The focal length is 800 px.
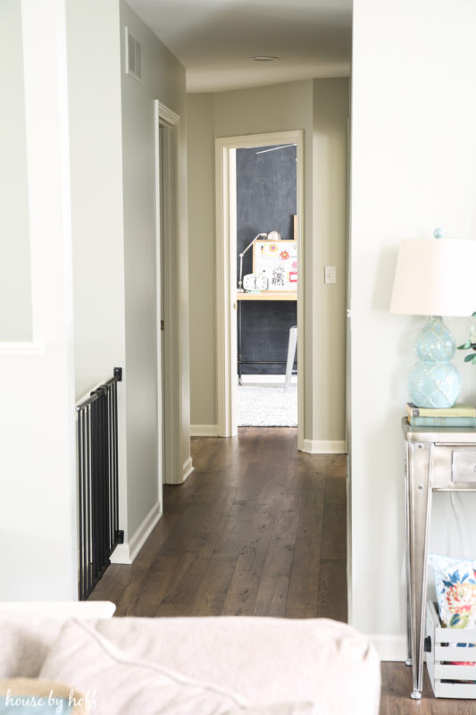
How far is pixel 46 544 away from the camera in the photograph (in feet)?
9.00

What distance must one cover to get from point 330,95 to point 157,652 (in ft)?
16.6

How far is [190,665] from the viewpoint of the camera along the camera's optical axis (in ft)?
3.56

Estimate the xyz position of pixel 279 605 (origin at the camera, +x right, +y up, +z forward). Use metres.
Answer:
(0.17, -0.99, 3.21)

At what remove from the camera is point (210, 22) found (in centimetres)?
408

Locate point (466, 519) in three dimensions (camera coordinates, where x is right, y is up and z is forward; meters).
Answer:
(0.78, -0.55, 2.75)

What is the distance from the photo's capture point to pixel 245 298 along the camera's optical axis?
27.7 feet

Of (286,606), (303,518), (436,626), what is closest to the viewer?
(436,626)

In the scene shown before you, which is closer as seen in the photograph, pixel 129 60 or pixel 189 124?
pixel 129 60

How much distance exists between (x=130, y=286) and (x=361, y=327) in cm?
137

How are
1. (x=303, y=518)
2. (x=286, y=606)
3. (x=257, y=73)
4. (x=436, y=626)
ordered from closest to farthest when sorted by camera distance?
(x=436, y=626) < (x=286, y=606) < (x=303, y=518) < (x=257, y=73)

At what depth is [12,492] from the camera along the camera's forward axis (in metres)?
2.75

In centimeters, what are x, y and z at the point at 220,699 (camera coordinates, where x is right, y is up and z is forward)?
(-2, -42, 98)

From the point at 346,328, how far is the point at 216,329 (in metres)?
1.21

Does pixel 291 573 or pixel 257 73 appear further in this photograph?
pixel 257 73

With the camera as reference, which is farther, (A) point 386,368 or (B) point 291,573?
(B) point 291,573

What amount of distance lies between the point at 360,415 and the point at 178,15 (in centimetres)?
230

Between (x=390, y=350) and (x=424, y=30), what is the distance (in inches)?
41.4

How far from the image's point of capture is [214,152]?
20.0 feet

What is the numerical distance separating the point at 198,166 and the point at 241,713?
18.3ft

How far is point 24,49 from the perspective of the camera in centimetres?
256

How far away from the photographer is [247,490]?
4875 mm

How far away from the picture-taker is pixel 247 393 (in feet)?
27.1
